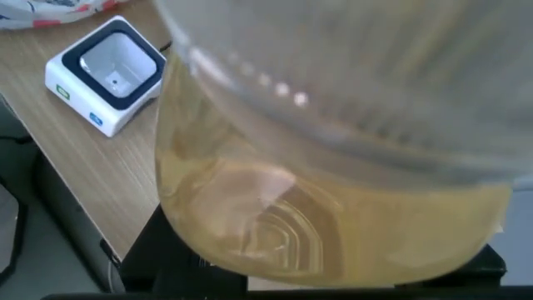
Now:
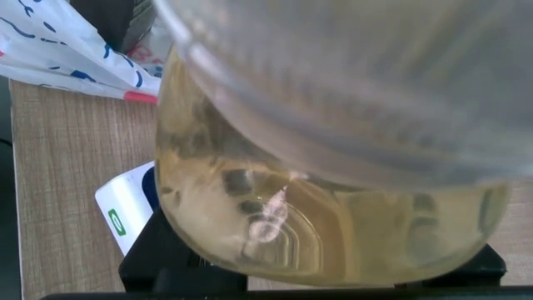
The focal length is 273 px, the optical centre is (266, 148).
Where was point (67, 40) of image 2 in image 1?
out of view
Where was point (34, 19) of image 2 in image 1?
out of view
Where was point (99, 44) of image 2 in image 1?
out of view
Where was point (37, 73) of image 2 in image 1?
out of view
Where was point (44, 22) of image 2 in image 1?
out of view
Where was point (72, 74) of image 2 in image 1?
out of view
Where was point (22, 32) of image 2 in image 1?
out of view
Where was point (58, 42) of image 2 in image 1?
out of view
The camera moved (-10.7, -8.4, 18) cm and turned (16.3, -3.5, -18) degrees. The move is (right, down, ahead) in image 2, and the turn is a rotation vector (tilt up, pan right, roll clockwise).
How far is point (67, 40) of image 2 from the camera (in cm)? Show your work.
In image 1: out of view, so can't triangulate
Estimated depth ~ 15.4 cm
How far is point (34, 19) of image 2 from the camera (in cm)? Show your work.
In image 1: out of view, so can't triangulate
Estimated depth ~ 14.5 cm
